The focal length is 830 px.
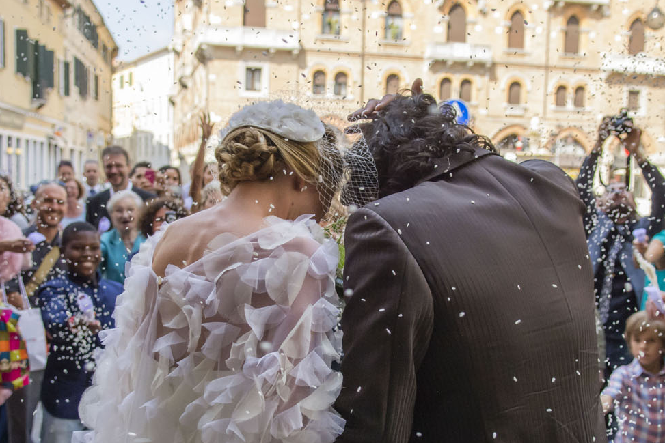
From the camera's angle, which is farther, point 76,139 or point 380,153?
point 76,139

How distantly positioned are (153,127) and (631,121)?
22.3 meters

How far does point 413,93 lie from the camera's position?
218 cm

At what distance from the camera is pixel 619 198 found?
5359mm

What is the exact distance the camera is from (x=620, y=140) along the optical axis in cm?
459

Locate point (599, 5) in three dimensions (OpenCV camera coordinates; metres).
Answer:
(2.58, -2.09, 8.15)

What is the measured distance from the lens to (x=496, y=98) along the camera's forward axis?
10.3 metres

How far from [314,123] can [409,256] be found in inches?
21.9

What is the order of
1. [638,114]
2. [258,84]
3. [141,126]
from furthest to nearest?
[141,126], [638,114], [258,84]

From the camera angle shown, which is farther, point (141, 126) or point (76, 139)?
point (76, 139)

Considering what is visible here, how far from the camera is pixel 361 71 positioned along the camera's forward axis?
5746 mm

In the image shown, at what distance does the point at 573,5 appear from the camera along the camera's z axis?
8.33 meters

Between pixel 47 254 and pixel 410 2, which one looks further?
pixel 410 2

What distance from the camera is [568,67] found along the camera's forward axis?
12750mm

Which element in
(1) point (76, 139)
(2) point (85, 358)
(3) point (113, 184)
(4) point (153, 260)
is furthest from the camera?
(1) point (76, 139)

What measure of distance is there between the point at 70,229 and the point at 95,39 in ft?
106

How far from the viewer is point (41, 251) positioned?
5.16 meters

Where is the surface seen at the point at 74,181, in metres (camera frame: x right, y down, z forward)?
(-2.79, -0.43, 9.05)

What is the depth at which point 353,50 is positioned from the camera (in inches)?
249

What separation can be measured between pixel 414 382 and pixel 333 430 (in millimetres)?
224

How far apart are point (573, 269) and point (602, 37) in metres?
10.5

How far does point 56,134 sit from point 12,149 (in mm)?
5815

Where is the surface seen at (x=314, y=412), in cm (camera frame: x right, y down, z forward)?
(-4, 42, 181)
